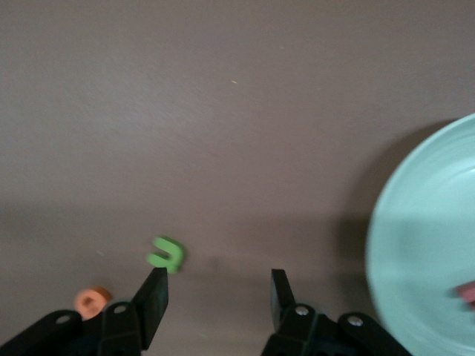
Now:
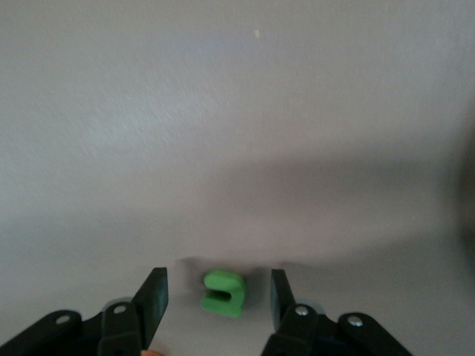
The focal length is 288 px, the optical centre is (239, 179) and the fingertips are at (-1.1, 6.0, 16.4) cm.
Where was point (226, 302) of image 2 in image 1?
[167, 260]
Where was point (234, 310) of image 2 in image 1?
[173, 266]
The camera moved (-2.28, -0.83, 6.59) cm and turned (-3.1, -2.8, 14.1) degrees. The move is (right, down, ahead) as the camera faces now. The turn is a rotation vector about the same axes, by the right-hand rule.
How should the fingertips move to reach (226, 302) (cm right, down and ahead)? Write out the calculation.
In image 1: (167, 260)
Lens distortion: small
Without the rotation = (167, 260) rotated by (3.1, 2.8, -14.1) degrees = (202, 256)
Shift in y = 256 - 302 = -46 px
Pixels from centre = 256 - 179 = 77 px
Depth = (focal length · move down - pixels from centre · move ahead) / shift = (288 · (-0.83) - 77 · 6.59) / (-46) = (-239.04 - 507.43) / (-46) = -746.47 / (-46) = 16.2 cm
Right of the camera = (x - centre x) · depth / focal length = (226 - 239) · 16.2 / 288 = -0.7 cm
Down from the camera = (y - centre y) · depth / focal length = (302 - 179) · 16.2 / 288 = 6.9 cm
From the fingertips = (right, down, depth) - fingertips = (-0.7, 6.9, 16.2) - (-1.1, 6.0, 16.4) = (0.4, 0.9, -0.2) cm
Would closing now pinch that exact spot? maybe
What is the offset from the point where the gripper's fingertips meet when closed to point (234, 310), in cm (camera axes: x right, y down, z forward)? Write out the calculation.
In image 1: (173, 266)
Lens distortion: small
Without the rotation = (173, 266) rotated by (3.1, 2.8, -14.1) degrees = (209, 260)
Shift in y = 260 - 310 = -50 px
Pixels from centre = 260 - 179 = 81 px
Depth = (focal length · move down - pixels from centre · move ahead) / shift = (288 · (-0.83) - 81 · 6.59) / (-50) = (-239.04 - 533.79) / (-50) = -772.83 / (-50) = 15.5 cm
Right of the camera = (x - centre x) · depth / focal length = (234 - 239) · 15.5 / 288 = -0.3 cm
Down from the camera = (y - centre y) · depth / focal length = (310 - 179) · 15.5 / 288 = 7.1 cm
From the fingertips = (right, down, depth) - fingertips = (-0.3, 7.1, 15.5) - (-1.1, 6.0, 16.4) = (0.8, 1.1, -0.9) cm
Would closing now pinch that exact spot? maybe
